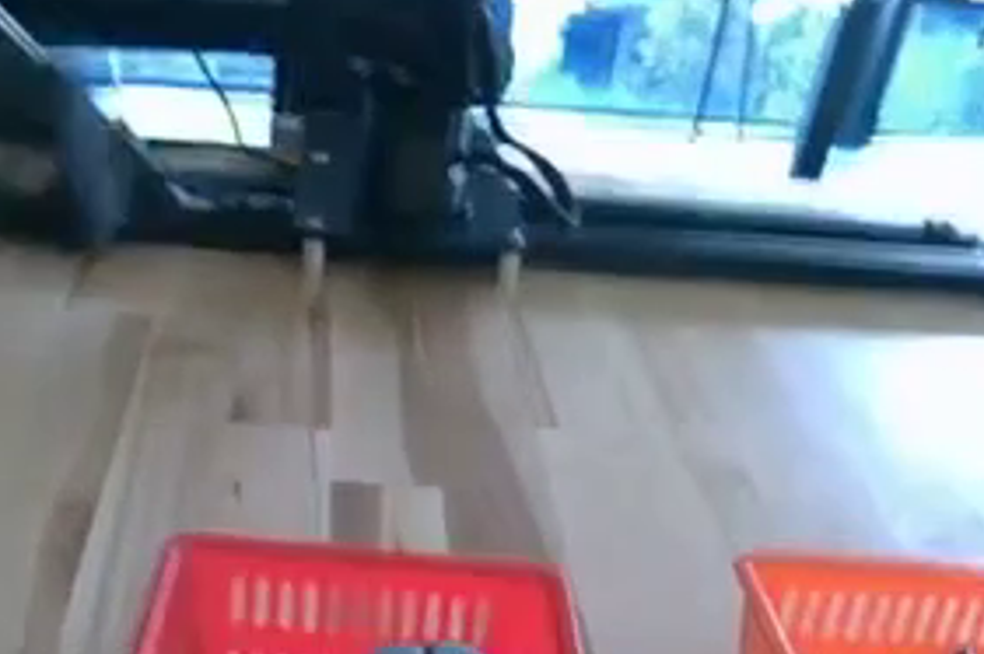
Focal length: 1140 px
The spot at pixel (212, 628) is 3.2 cm above the work surface.
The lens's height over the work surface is 25.4 cm.
